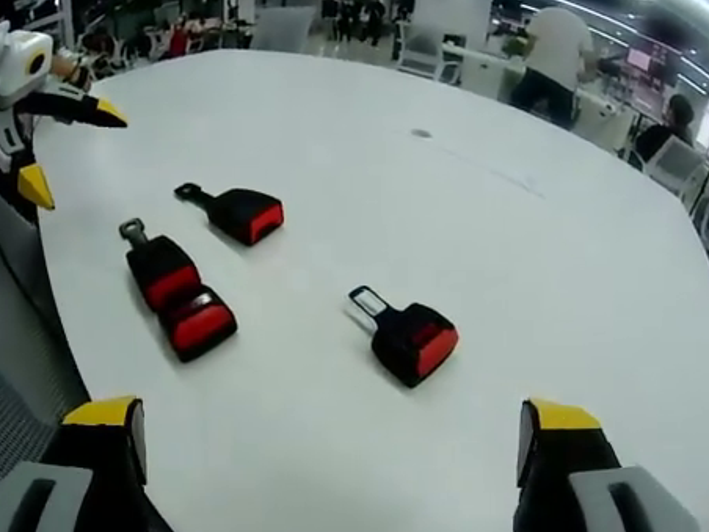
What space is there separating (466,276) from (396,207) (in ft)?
0.45

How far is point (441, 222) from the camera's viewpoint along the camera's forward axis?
0.41 m

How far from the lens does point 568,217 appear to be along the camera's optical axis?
499mm

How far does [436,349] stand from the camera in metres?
0.23

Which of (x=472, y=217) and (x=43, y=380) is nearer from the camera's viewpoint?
(x=43, y=380)

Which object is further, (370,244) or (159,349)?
(370,244)

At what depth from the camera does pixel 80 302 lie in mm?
239

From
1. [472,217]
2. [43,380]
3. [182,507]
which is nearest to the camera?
[182,507]

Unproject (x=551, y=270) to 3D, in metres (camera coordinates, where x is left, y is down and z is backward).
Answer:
(-0.249, 0.005, -0.368)

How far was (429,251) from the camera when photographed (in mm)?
360

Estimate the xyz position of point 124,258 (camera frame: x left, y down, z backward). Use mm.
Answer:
(241, -9, -292)

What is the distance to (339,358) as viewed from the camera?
24.6 cm

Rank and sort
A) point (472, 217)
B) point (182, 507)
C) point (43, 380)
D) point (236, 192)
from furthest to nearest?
point (472, 217)
point (236, 192)
point (43, 380)
point (182, 507)

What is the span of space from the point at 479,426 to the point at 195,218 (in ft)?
1.17

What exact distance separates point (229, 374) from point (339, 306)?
10.9 cm

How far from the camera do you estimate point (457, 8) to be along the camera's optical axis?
2989mm

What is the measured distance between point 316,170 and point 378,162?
0.373ft

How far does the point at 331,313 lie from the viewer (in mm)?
278

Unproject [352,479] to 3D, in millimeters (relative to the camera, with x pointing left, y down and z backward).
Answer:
(-2, 132, -177)

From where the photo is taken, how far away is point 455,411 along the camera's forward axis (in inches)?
8.69

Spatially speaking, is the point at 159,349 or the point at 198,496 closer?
the point at 198,496

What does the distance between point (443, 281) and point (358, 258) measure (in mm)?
89

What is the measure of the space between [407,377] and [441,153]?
0.50 m
